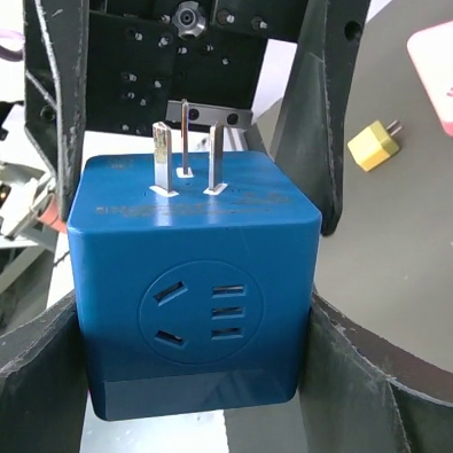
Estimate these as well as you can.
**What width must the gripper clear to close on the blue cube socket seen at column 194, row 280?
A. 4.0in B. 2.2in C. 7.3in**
B.

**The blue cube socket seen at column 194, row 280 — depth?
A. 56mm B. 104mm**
B.

